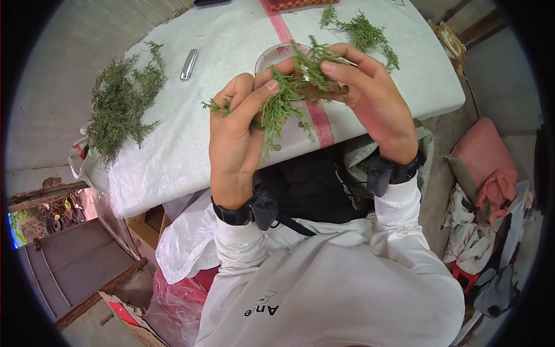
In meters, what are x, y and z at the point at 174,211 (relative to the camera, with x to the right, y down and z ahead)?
(-0.453, 0.184, 0.674)

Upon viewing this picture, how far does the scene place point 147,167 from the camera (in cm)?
33.0

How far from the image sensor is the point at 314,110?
11.90 inches

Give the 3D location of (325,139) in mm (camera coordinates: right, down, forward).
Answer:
(87, -54, 311)

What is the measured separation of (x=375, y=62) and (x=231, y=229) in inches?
11.86

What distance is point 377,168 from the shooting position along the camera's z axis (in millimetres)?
198

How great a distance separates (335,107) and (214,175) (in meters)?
0.24

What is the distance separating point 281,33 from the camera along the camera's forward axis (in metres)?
0.29

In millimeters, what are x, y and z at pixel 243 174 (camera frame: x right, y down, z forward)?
(-41, 6, 214)

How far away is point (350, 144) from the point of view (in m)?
0.46

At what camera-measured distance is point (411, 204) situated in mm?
238

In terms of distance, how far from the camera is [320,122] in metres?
0.30

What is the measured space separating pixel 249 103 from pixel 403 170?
21.2 centimetres

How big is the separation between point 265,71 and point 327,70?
6.6cm

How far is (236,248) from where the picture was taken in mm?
280

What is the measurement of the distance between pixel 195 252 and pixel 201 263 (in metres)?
0.22

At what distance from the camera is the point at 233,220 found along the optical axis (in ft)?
0.79

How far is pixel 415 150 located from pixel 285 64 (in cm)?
19.0
